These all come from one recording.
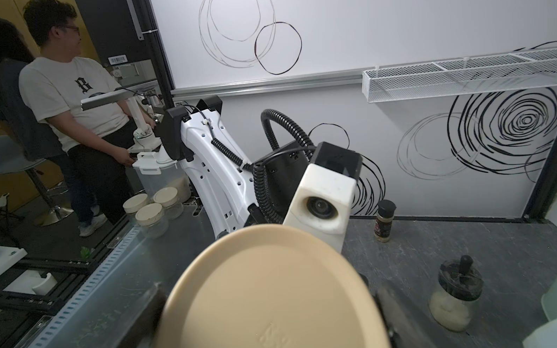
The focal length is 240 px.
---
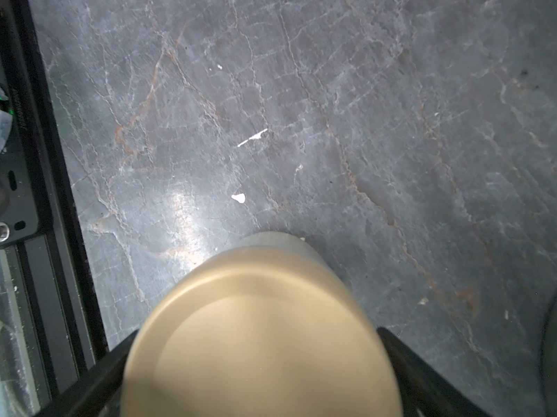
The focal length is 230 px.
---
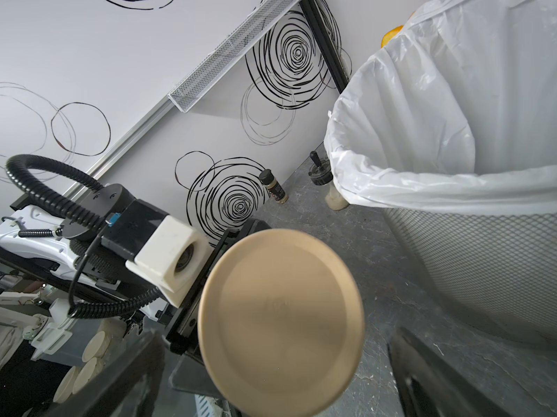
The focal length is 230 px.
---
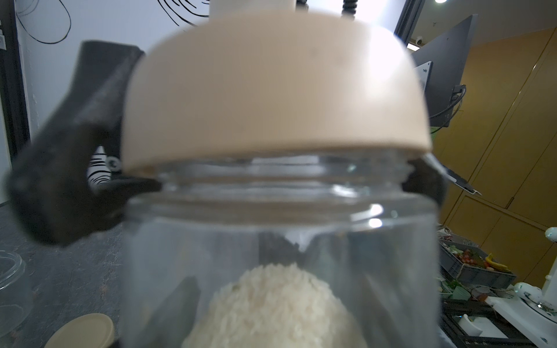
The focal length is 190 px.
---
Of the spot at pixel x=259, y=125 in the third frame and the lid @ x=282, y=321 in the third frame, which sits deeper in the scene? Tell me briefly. The spot at pixel x=259, y=125 in the third frame, it's more distant.
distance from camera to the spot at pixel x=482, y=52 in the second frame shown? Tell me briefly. The spot at pixel x=482, y=52 in the second frame shown sits about 7 inches away.
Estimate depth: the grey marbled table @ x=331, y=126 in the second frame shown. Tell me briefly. I'd say 7 inches.
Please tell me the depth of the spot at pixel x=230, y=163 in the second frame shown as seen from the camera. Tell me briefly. About 7 inches.
